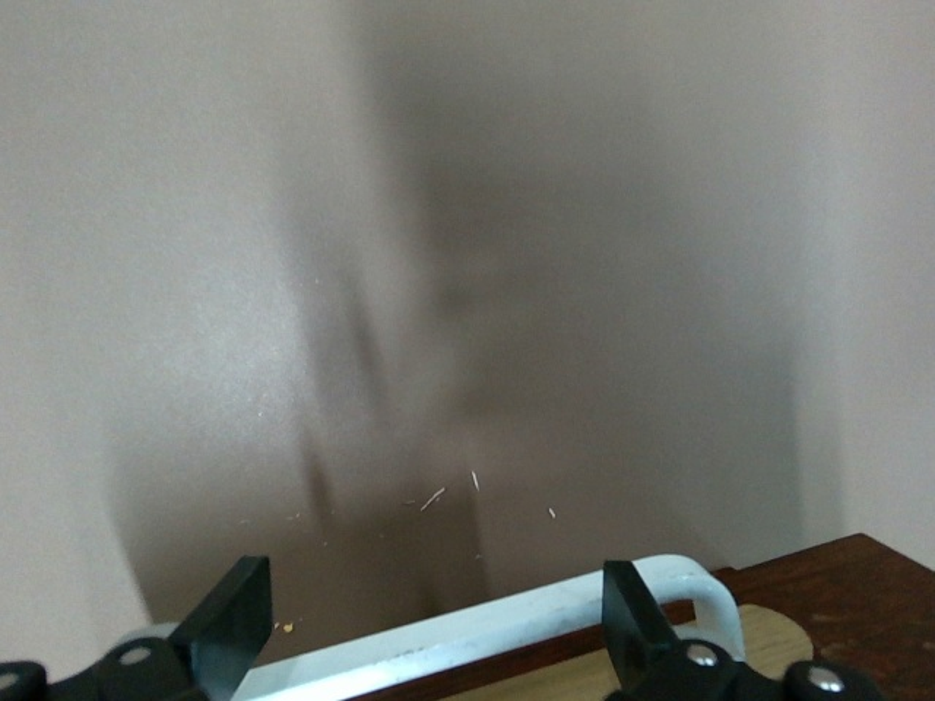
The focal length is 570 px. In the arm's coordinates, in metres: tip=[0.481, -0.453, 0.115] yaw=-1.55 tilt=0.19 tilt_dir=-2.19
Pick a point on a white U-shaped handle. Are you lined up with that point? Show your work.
White U-shaped handle: pixel (482, 630)
Where the gripper would land: (412, 432)
Offset right in the picture ≈ 0.011 m
Offset up in the picture ≈ -0.010 m
Picture right, in the arm's axes = (cos(yaw), sin(yaw)) = (cos(-1.55), sin(-1.55)) = (0.021, -1.000)
Picture up, in the arm's axes = (-sin(yaw), cos(yaw)) = (1.000, 0.021)
Move = offset right · picture right + offset up · picture up = 0.011 · (0.021, -1.000) + (-0.010) · (1.000, 0.021) = (-0.010, -0.011) m
Goal = tip + move = (0.481, -0.453) + (-0.010, -0.011) = (0.471, -0.464) m
Distance to move = √((-0.010)² + (-0.011)²) = 0.015 m
Lined up (within 0.02 m)? 0.015 < 0.02, so yes
